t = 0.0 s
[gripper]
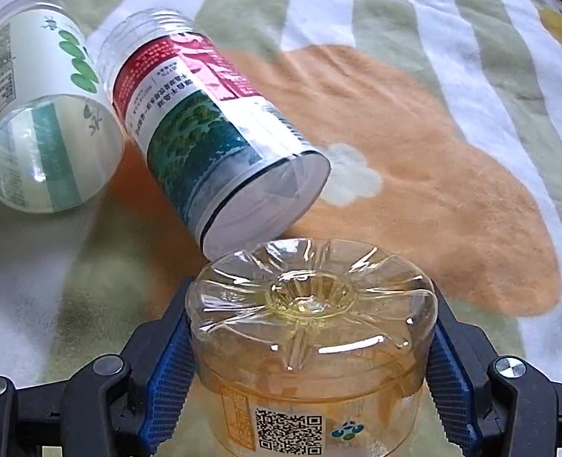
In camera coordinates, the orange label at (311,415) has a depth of 8.0 centimeters.
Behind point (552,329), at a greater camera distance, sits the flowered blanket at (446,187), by 5.0 centimeters.
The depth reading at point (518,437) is 5.5 centimeters.
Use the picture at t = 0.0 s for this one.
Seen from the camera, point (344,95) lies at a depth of 27.3 centimeters.
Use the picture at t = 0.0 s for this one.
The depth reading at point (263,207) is 15.8 centimeters.
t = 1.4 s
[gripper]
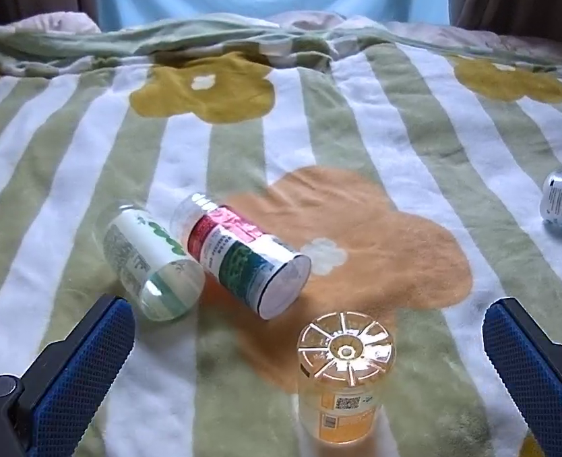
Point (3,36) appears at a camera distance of 64.6 centimeters.
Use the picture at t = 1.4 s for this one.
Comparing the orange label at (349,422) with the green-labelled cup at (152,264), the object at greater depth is the green-labelled cup.
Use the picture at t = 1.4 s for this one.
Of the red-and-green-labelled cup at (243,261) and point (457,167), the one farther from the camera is point (457,167).
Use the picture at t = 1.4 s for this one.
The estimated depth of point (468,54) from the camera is 81.7 centimeters.
